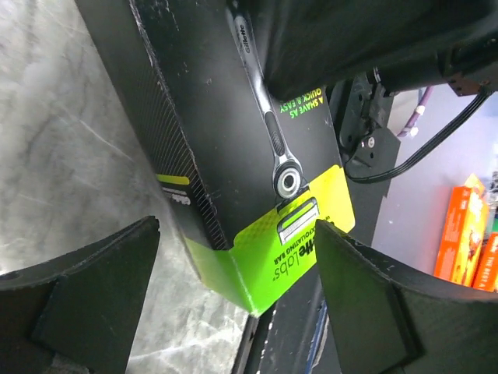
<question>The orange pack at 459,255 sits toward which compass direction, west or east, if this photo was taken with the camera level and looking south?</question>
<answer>west</answer>
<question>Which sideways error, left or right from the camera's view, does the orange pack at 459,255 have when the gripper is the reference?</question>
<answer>right</answer>
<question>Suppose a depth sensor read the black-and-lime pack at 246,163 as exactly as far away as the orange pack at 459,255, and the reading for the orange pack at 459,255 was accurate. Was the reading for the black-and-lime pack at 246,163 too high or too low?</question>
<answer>too high</answer>
